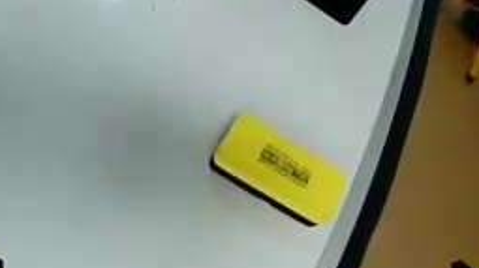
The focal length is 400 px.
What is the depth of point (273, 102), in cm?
37.4
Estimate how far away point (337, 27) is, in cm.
44.4
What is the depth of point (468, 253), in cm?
121.9
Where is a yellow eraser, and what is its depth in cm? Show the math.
Position in the image: (265, 162)
Edge pixels: (223, 136), (337, 206)
Size in pixels = sqrt((337 - 223)^2 + (206 - 136)^2) = 134 px
Actual size ≈ 11.0 cm
Depth = focal length * actual size / size in pixels = 400 * 11.0 / 134 = 32.8 cm
